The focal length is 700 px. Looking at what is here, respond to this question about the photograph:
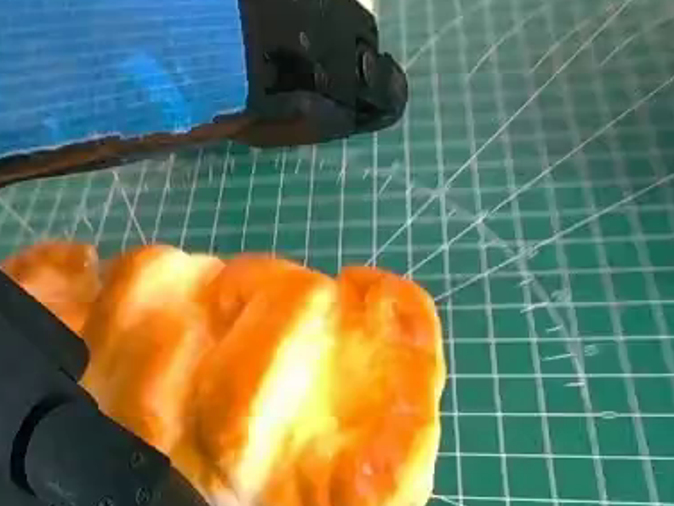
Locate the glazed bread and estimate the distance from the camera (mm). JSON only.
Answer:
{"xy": [276, 388], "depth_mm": 129}

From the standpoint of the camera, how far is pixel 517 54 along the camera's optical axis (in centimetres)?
23.9

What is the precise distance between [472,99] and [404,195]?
0.044 m

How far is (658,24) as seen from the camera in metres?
0.237

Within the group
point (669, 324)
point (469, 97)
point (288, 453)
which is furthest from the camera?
point (469, 97)

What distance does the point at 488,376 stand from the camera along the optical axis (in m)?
0.174

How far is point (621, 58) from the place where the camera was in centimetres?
23.1

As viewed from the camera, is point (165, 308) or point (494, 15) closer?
point (165, 308)

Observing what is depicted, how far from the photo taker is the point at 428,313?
0.460 feet

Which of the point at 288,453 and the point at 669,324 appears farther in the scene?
the point at 669,324

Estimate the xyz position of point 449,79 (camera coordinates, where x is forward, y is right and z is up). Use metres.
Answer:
(0.236, 0.036, 0.057)

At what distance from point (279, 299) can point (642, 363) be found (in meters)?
0.089

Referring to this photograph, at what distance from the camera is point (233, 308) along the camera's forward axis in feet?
0.459

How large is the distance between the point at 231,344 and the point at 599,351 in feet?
0.299

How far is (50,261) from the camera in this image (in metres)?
0.155

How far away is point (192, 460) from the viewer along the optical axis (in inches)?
5.07

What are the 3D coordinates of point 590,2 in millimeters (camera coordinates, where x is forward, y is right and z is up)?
(249, 85, 85)

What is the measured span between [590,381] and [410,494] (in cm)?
6.4
